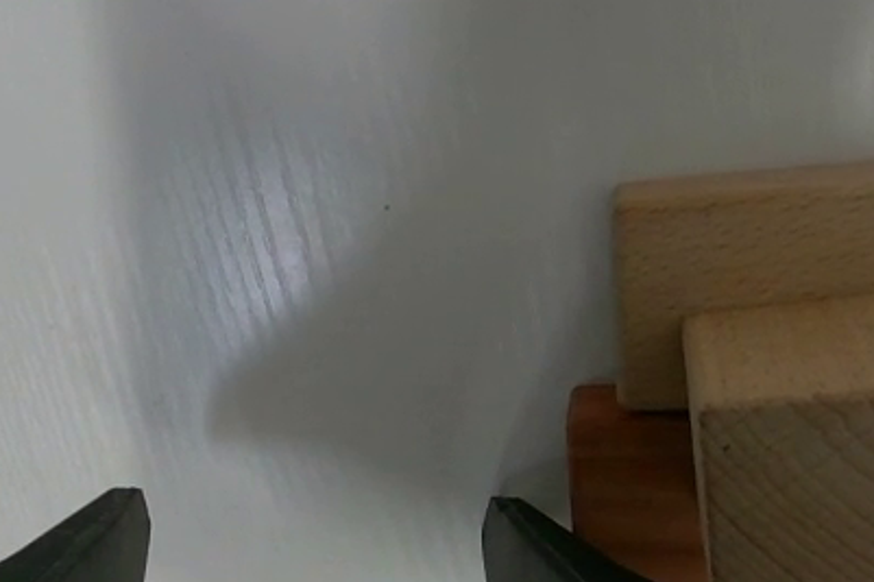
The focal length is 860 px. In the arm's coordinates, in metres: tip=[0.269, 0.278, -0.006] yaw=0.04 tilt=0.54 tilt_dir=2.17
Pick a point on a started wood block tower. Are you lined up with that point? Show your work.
Started wood block tower: at (814, 308)
Going straight down, the gripper lands at: (327, 487)
Gap right in the picture ≈ 0.069 m
Gap up in the picture ≈ 0.046 m
Picture right, in the arm's axes = (cos(yaw), sin(yaw)) = (cos(0.04), sin(0.04)) = (0.999, 0.040)
Picture up, in the arm's axes = (-sin(yaw), cos(yaw)) = (-0.040, 0.999)
Move = gap right × picture right + gap up × picture up = 0.069 × (0.999, 0.040) + 0.046 × (-0.040, 0.999) = (0.067, 0.049) m
Target = tip + move = (0.269, 0.278) + (0.067, 0.049) = (0.336, 0.327) m
Distance to move = √(0.067² + 0.049²) = 0.083 m
Lined up (within 0.02 m)? 0.083 ≥ 0.02, so no
